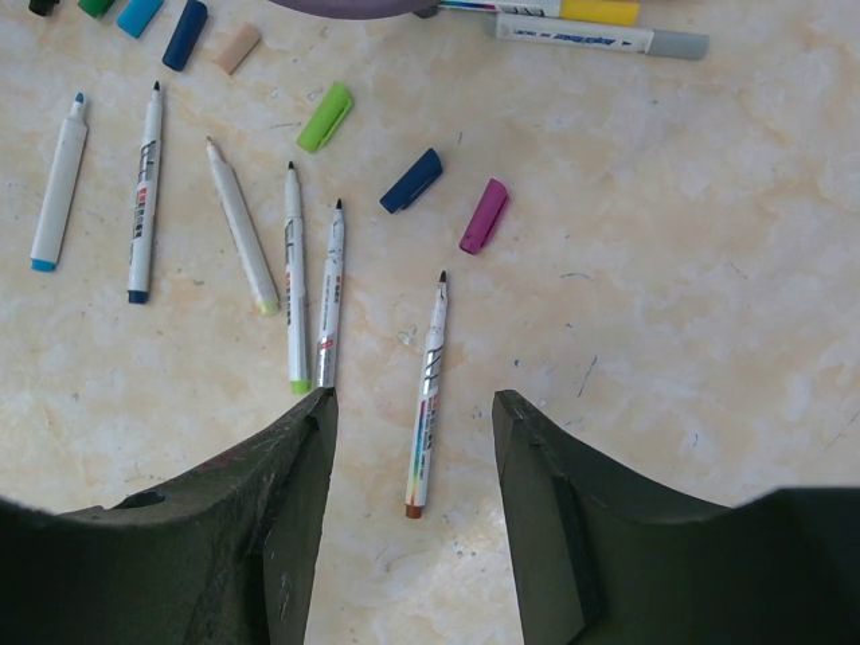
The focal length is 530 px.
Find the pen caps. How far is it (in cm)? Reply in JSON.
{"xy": [410, 180], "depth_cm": 29.4}
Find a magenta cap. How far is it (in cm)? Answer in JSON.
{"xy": [484, 215], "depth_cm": 28.9}
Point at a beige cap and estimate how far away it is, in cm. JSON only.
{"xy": [238, 47], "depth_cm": 31.2}
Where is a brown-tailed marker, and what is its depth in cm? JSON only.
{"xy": [427, 389], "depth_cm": 28.6}
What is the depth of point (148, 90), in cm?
32.1
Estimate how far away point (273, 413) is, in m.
0.302
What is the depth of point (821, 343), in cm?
27.9
